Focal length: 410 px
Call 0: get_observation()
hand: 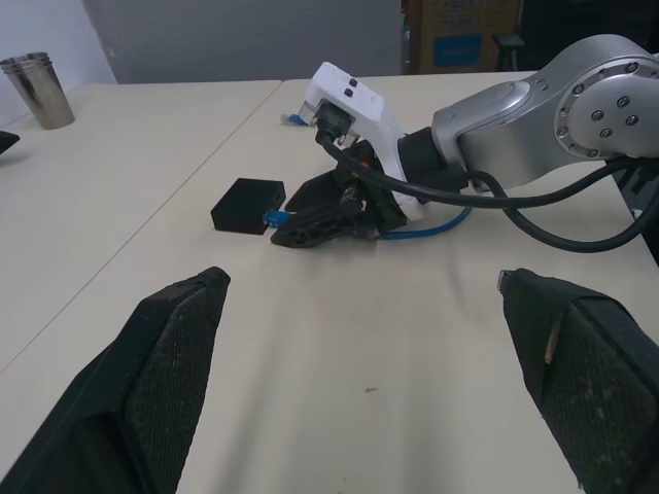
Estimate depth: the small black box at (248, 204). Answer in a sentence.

The small black box at (248, 204) lies at roughly 13.5 inches from the camera.

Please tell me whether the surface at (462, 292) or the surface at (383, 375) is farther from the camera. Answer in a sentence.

Comparing the surface at (462, 292) with the surface at (383, 375), the object at greater depth is the surface at (462, 292).

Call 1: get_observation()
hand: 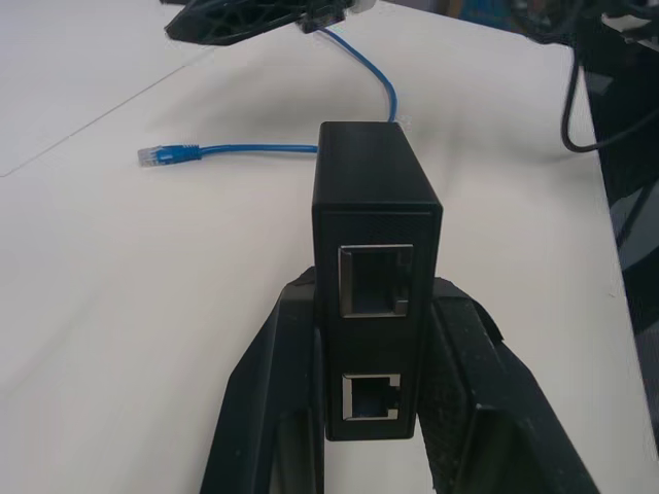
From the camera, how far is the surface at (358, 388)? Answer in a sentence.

The camera sees the surface at (358, 388) at a depth of 3.1 inches.

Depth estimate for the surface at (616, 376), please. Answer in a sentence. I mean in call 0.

Relative to the camera, the surface at (616, 376) sits at a depth of 2.4 inches.

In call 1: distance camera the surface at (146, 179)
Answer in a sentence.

The surface at (146, 179) is at a depth of 9.6 inches.

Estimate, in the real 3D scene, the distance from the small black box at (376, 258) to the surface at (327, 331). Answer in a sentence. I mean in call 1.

The Euclidean distance from the small black box at (376, 258) to the surface at (327, 331) measures 0.6 inches.

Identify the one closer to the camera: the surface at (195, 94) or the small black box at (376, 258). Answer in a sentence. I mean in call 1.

Weighing the surface at (195, 94) against the small black box at (376, 258) for camera distance, the nearer is the small black box at (376, 258).

